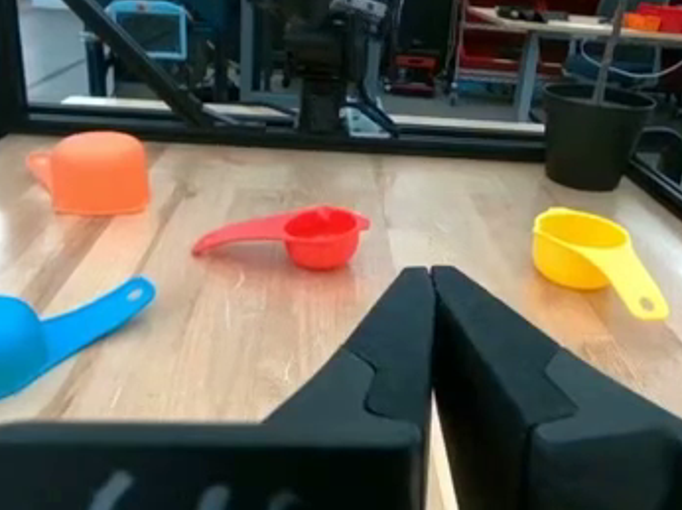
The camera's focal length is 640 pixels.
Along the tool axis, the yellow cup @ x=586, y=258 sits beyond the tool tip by 31 centimeters.
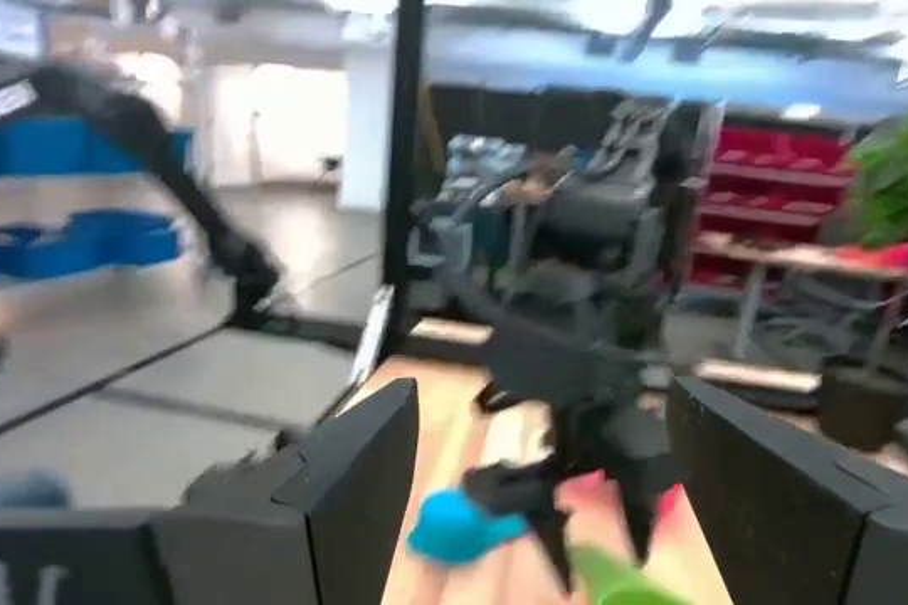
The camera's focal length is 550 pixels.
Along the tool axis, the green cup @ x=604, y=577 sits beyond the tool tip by 18 centimeters.
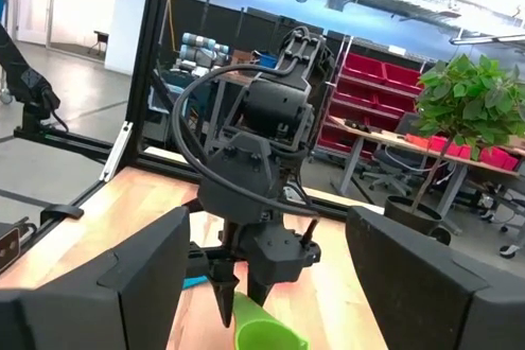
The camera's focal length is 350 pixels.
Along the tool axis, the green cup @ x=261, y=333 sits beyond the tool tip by 18 centimeters.
